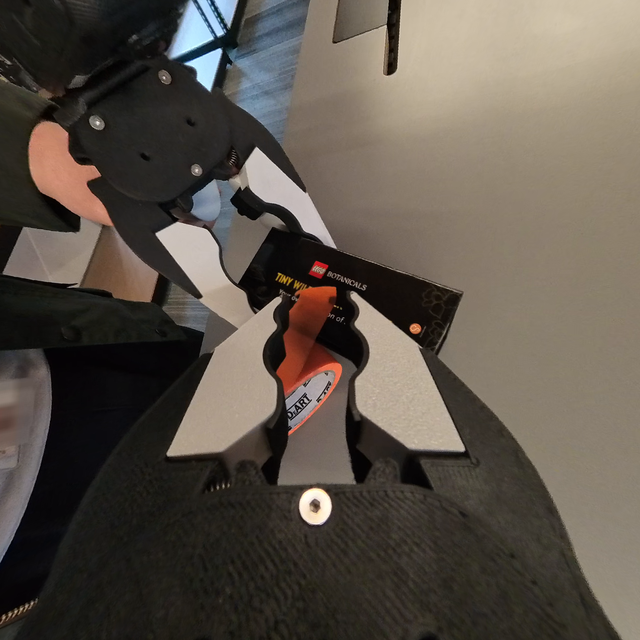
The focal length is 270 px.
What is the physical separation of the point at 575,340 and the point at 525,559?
228 mm

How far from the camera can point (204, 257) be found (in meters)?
0.15

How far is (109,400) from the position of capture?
297 mm

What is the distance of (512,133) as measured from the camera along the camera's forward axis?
0.887 feet

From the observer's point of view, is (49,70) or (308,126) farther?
(308,126)

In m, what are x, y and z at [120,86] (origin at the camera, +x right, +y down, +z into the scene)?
(-0.093, -0.109, 0.125)

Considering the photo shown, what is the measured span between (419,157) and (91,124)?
0.963 feet

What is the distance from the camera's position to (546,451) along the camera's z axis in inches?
7.65

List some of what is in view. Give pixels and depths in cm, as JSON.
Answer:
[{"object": "box", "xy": [381, 294], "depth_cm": 15.2}, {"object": "roll", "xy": [311, 391], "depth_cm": 23.8}]

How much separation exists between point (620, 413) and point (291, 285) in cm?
24.4

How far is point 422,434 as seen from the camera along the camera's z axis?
6.7 cm

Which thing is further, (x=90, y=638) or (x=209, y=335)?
(x=209, y=335)

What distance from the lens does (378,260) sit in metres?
0.28

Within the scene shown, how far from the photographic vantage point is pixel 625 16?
0.996 ft

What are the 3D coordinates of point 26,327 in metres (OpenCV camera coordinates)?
(-0.259, 0.007, 0.237)

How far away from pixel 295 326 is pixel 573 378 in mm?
212

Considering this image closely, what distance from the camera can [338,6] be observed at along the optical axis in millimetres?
504

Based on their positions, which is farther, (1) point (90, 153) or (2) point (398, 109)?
(2) point (398, 109)
